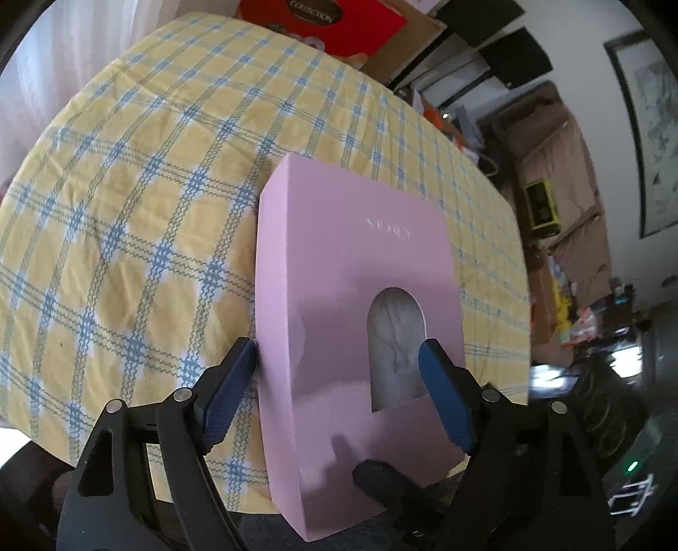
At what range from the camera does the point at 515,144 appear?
74.5cm

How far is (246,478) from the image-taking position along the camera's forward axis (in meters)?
0.095

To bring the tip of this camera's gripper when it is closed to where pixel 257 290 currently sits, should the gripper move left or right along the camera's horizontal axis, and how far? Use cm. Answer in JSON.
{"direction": "left", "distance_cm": 3.7}

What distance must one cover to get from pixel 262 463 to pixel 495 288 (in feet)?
0.962

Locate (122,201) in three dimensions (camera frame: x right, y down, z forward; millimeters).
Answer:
(-111, -37, 97)

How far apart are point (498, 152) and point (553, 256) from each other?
0.596 metres

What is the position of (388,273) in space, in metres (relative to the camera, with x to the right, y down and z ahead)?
(0.025, 0.000, 0.125)

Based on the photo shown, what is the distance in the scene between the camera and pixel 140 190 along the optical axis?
104 mm

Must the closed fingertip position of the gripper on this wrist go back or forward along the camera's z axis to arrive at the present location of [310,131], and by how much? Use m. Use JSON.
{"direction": "forward", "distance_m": 0.042}

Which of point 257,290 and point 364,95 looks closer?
point 257,290

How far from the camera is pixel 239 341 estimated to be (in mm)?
104

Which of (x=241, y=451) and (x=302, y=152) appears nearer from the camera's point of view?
(x=241, y=451)

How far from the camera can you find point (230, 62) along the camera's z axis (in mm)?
150

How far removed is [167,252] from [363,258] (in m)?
0.095

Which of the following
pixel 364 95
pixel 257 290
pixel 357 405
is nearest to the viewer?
pixel 357 405

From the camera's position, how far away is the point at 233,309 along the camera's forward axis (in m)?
0.118

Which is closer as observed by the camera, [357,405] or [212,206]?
[357,405]

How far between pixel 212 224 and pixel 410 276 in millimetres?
106

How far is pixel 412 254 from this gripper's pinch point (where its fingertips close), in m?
0.061

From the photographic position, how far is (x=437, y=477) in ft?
0.355

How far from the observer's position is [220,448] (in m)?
0.095

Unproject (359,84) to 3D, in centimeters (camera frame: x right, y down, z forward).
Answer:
(2.3, -19.8, 22.4)

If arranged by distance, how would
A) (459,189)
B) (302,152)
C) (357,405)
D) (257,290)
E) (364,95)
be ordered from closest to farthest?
(357,405) < (257,290) < (302,152) < (364,95) < (459,189)

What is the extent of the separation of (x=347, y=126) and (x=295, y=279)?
0.162 m

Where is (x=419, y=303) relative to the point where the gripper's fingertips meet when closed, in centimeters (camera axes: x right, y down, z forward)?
(4.3, -1.9, 0.1)

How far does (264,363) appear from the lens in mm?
105

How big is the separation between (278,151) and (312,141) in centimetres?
3.1
